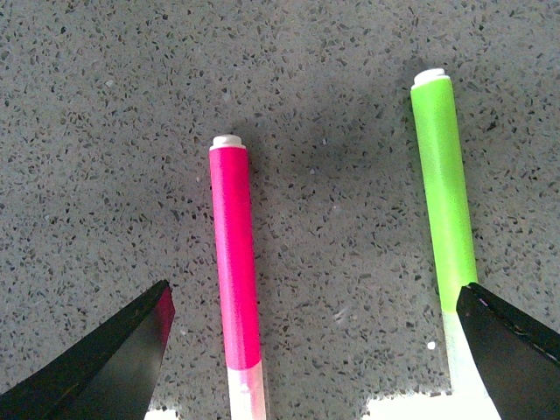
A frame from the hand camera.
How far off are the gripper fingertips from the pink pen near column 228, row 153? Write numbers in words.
seven centimetres

